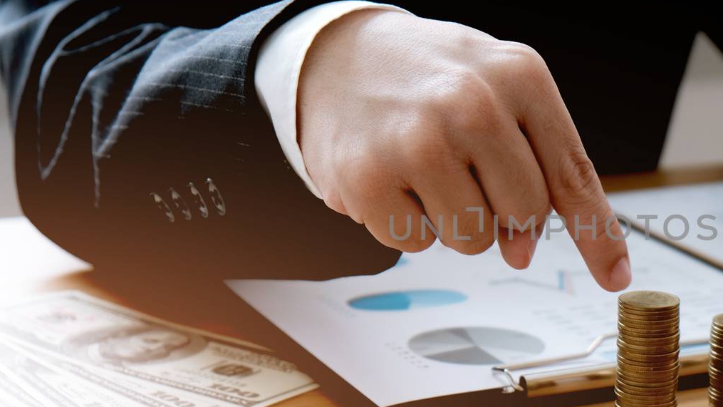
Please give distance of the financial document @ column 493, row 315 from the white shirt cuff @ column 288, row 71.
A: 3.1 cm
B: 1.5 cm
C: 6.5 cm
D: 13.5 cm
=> D
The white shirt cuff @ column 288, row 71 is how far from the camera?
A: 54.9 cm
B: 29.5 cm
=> A
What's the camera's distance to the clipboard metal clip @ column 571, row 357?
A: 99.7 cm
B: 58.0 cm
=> B
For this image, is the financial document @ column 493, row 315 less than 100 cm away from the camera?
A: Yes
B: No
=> A
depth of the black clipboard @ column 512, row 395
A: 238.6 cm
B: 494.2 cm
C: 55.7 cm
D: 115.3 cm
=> C
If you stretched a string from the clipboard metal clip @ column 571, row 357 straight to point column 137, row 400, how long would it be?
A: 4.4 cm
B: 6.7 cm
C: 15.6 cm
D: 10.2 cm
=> C
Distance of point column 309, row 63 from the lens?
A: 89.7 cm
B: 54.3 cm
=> B
